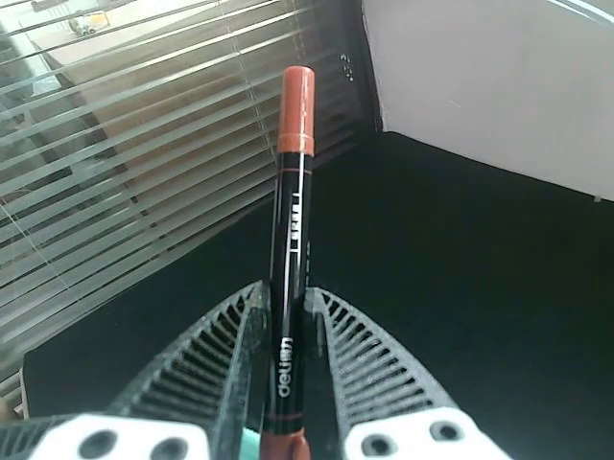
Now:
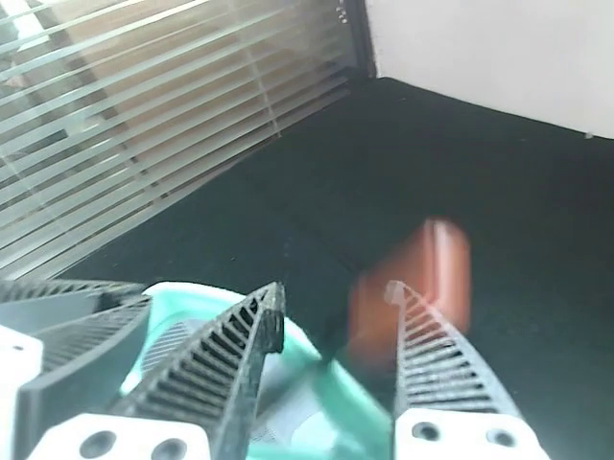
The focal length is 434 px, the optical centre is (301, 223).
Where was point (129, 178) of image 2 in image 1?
[137, 232]
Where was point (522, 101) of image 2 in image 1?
[529, 162]
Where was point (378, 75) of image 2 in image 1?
[384, 129]
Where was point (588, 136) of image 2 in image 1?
[597, 199]
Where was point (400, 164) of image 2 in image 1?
[409, 222]
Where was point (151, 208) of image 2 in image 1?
[158, 261]
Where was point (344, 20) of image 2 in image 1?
[351, 78]
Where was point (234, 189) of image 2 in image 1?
[242, 243]
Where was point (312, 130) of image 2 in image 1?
[319, 184]
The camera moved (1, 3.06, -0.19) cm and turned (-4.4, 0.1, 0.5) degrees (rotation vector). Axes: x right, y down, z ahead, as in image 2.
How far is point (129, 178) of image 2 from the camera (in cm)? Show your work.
In image 1: (137, 232)
Lens distortion: small
Corrected for the turn = (137, 232) rotated by (4.4, -0.1, -0.5) degrees = (136, 200)
Shift in y = 200 − 178 = 22 px
Pixels from centre = 200 − 223 = -23 px
Depth = (focal length × move down − pixels from centre × move ahead) / shift = (434 × 3.06 − (-23) × (-0.19)) / 22 = (1328.04 − 4.37) / 22 = 1323.67 / 22 = 60.2 cm
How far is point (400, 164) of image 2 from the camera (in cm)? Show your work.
In image 1: (409, 222)
Lens distortion: small
Corrected for the turn = (409, 222) rotated by (4.4, -0.1, -0.5) degrees = (408, 188)
Shift in y = 188 − 164 = 24 px
Pixels from centre = 188 − 223 = -35 px
Depth = (focal length × move down − pixels from centre × move ahead) / shift = (434 × 3.06 − (-35) × (-0.19)) / 24 = (1328.04 − 6.65) / 24 = 1321.39 / 24 = 55.1 cm
